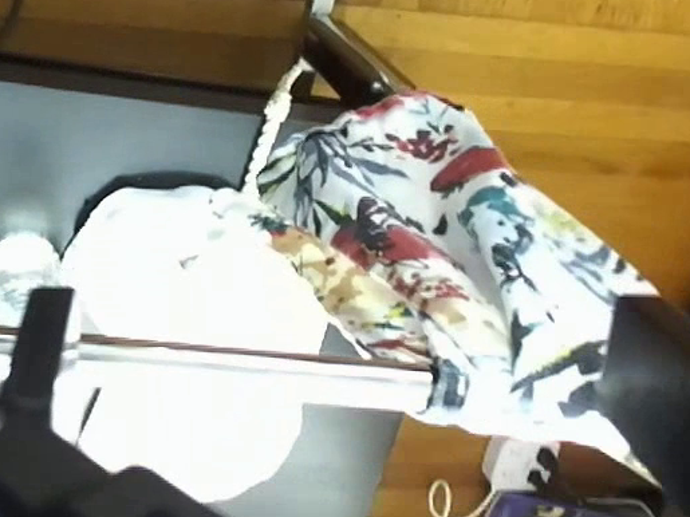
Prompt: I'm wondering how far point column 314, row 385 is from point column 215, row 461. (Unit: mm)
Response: about 478 mm

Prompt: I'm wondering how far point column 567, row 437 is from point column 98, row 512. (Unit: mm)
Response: about 402 mm

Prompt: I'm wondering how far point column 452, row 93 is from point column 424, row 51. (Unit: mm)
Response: about 75 mm

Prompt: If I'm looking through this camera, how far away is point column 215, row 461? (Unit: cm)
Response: about 87.9 cm

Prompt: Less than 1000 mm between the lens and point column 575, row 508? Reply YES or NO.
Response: NO

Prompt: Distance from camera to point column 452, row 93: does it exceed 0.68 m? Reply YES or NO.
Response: YES

